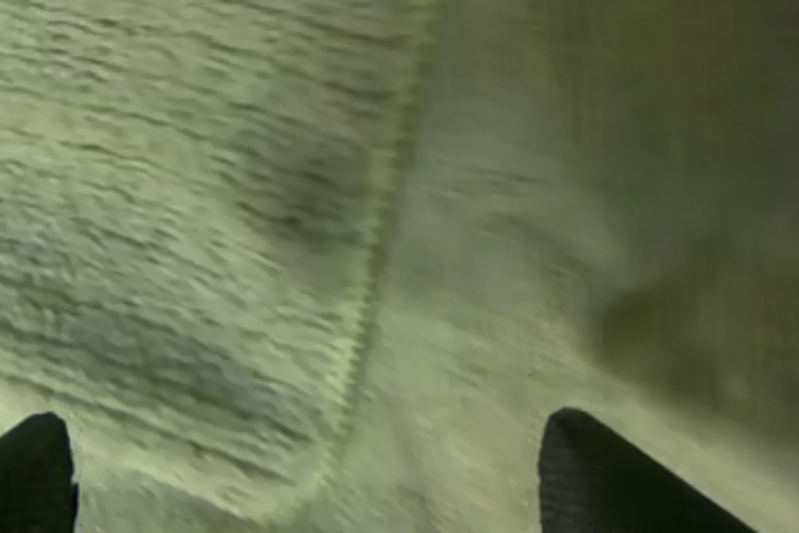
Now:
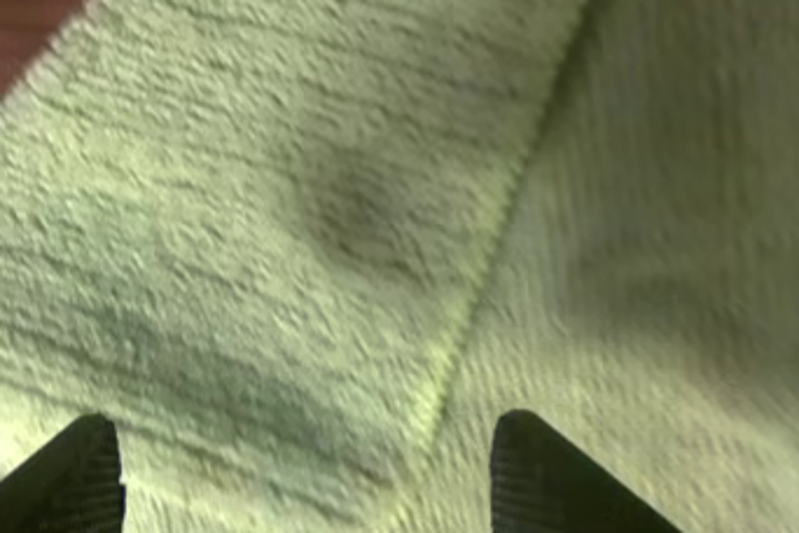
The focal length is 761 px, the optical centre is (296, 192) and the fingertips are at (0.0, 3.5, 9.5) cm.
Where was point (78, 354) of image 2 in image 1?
[0, 324]
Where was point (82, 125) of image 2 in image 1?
out of view
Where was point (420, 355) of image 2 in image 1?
[327, 311]
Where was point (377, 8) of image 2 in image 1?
out of view
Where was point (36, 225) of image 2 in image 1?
out of view
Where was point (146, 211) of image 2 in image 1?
[57, 175]
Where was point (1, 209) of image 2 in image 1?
out of view
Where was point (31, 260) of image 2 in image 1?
out of view
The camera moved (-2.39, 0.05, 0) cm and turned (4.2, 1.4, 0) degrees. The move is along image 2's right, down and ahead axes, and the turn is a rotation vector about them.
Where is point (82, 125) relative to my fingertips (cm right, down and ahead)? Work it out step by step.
Same point in image 1: out of view, so can't triangulate
Depth by eye ≈ 13.5 cm
Right of the camera = (x − centre x) × depth ÷ focal length = (82 − 296) × 13.5 ÷ 761 = -3.8 cm
Down from the camera = (y − centre y) × depth ÷ focal length = (125 − 192) × 13.5 ÷ 761 = -1.2 cm
From the fingertips = (right, down, depth) − fingertips = (-3.8, -1.2, 13.5) − (0.0, 3.5, 9.5) = (-3.8, -4.7, 4.0) cm
If I closed now, would that point be between the fingertips? no
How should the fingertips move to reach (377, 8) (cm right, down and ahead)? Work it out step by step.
Same point in image 1: out of view, so can't triangulate
Depth by eye ≈ 11.6 cm
Right of the camera = (x − centre x) × depth ÷ focal length = (377 − 296) × 11.6 ÷ 761 = 1.2 cm
Down from the camera = (y − centre y) × depth ÷ focal length = (8 − 192) × 11.6 ÷ 761 = -2.8 cm
From the fingertips = (right, down, depth) − fingertips = (1.2, -2.8, 11.6) − (0.0, 3.5, 9.5) = (1.2, -6.3, 2.1) cm
If I closed now, would that point be between the fingertips? no
